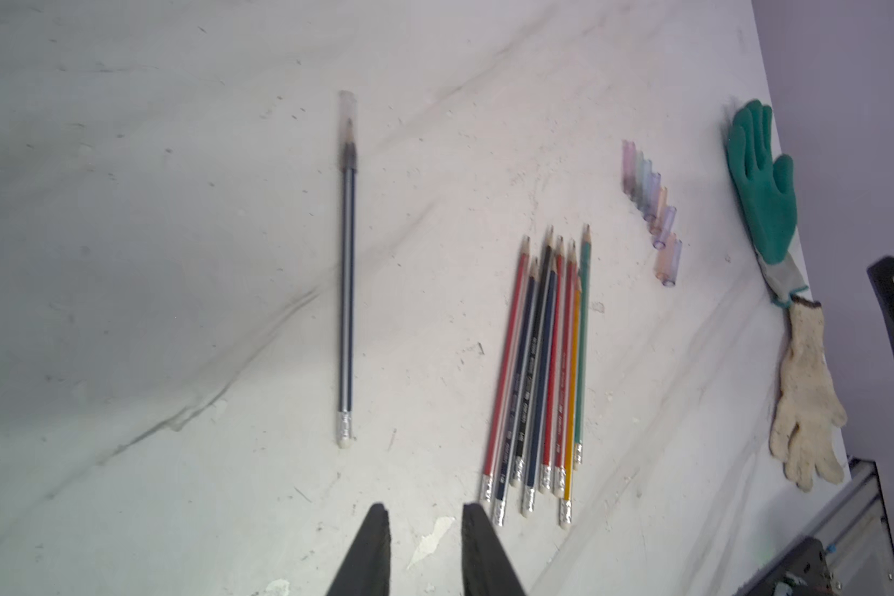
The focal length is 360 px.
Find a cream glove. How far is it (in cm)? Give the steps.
Position in the image: (812, 411)
Edge pixels: (805, 491), (814, 302)
Size in the image = √((814 - 805)² + (491 - 302)²) = 189 px
True size ≈ 21.9 cm
Distance from the camera = focal length × true size / size in the image = 360 × 21.9 / 189 = 41.7 cm
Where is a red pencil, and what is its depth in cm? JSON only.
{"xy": [524, 250], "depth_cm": 28.3}
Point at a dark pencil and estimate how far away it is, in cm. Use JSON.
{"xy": [532, 281], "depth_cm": 28.0}
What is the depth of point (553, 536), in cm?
26.6
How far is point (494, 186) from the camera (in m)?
0.28
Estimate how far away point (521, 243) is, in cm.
28.4
